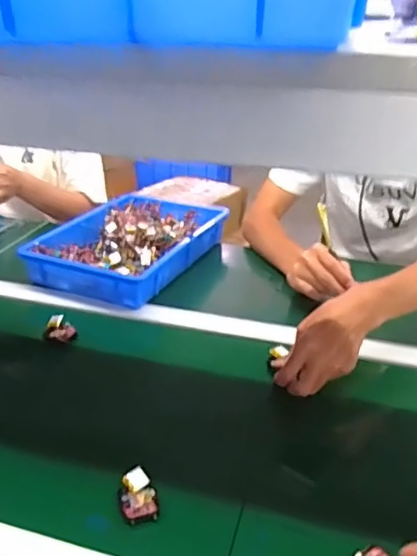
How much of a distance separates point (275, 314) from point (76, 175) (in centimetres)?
58.8

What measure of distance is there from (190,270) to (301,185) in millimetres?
277

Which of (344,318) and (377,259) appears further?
(377,259)

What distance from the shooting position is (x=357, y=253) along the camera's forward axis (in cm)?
112.0

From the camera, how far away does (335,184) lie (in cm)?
104.9

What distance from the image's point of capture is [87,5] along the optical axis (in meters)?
0.260

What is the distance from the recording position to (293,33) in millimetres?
256

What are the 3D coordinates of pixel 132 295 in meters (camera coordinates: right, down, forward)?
(-0.115, 0.028, 0.833)

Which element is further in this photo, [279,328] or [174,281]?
[174,281]

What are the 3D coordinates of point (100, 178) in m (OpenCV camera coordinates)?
(-0.246, -0.224, 1.256)

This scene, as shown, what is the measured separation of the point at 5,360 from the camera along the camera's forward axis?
1.270 metres

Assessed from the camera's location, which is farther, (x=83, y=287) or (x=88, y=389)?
(x=88, y=389)

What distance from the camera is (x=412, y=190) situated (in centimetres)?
100.4

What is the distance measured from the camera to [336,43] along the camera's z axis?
0.259m

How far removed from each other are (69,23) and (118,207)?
836 mm

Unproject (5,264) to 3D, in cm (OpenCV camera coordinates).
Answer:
(-39.2, -2.5, 104.7)

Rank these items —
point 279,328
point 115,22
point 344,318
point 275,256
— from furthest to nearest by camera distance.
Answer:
point 275,256, point 279,328, point 344,318, point 115,22

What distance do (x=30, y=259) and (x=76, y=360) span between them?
40.8cm

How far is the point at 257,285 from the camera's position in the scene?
3.106 feet

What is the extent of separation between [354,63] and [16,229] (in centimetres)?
95.5

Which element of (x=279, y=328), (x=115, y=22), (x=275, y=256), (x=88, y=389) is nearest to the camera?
(x=115, y=22)

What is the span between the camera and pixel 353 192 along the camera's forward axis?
1.047 meters

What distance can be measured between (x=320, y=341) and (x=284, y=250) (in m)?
0.338
